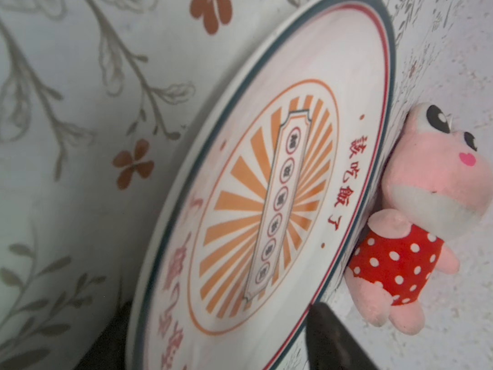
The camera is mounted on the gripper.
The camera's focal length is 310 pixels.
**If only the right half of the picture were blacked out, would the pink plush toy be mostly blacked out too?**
yes

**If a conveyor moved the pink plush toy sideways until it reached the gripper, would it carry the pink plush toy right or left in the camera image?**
left

